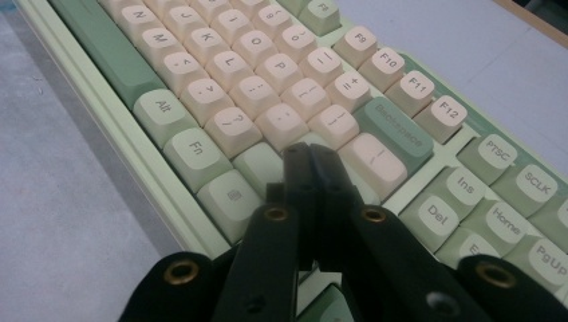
The spot at (82, 42) appears at a camera distance of 5.2 in.
The spot at (62, 298) sits 3.9 in from the camera.
The spot at (27, 116) appears at a camera distance of 5.2 in.
Out of the spot at (442, 230) and the spot at (192, 20), closest to the camera is the spot at (442, 230).
The actual distance between the spot at (504, 160) and the spot at (27, 116) is close to 8.4 in.
The 3D distance between the spot at (442, 230) and the spot at (123, 175) comes to 5.2 in.
